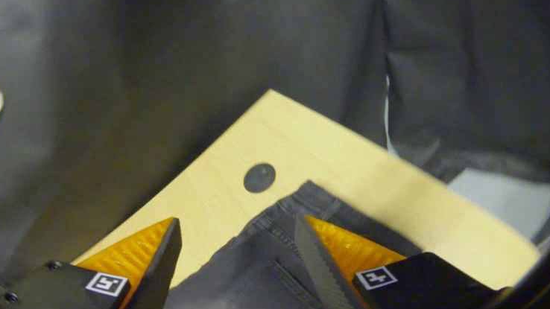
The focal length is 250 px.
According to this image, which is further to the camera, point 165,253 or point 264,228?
point 264,228

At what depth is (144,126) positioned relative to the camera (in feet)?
1.164

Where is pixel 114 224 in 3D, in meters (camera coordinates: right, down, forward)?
(-0.354, 0.199, 0.437)

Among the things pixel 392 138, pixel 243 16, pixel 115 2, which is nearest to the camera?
pixel 115 2

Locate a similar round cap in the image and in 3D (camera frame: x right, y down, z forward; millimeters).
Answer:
(259, 177), at (-23, 41, 368)

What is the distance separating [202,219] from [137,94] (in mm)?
254

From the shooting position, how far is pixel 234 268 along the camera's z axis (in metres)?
0.287

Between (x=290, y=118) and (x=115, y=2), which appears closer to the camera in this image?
(x=115, y=2)

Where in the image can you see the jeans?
(241, 290)

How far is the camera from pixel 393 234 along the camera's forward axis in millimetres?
227

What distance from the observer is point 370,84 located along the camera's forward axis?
0.627 m

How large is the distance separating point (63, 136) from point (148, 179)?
7.80 inches

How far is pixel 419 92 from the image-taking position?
661 millimetres

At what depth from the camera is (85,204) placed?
35.8 centimetres

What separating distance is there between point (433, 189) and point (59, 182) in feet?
1.863

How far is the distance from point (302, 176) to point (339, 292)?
259mm

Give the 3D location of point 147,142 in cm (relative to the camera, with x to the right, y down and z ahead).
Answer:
(-22.2, -1.9, 37.8)

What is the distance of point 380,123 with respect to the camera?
2.797 feet

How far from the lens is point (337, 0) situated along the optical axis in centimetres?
39.0
